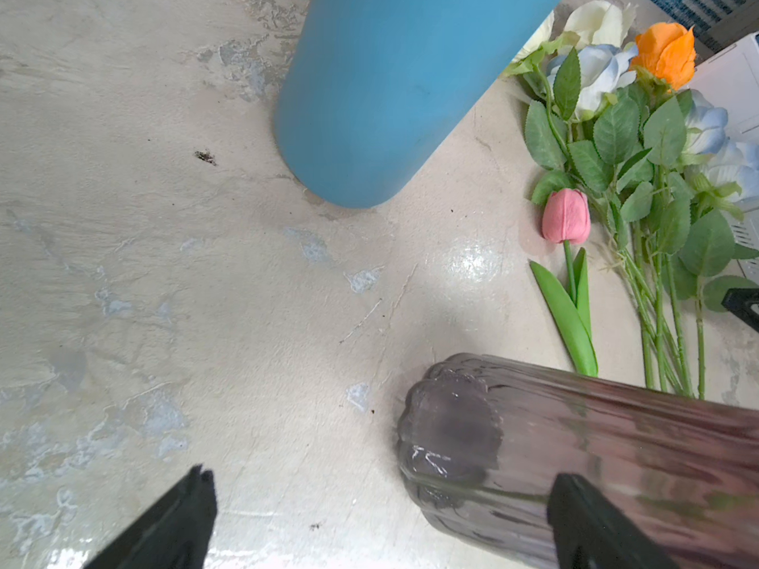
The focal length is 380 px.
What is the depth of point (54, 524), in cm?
17.3
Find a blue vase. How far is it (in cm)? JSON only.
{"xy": [422, 19], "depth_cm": 13.0}
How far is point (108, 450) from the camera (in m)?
0.186
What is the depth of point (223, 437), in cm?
20.6
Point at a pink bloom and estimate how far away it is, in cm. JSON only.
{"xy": [565, 220], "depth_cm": 30.9}
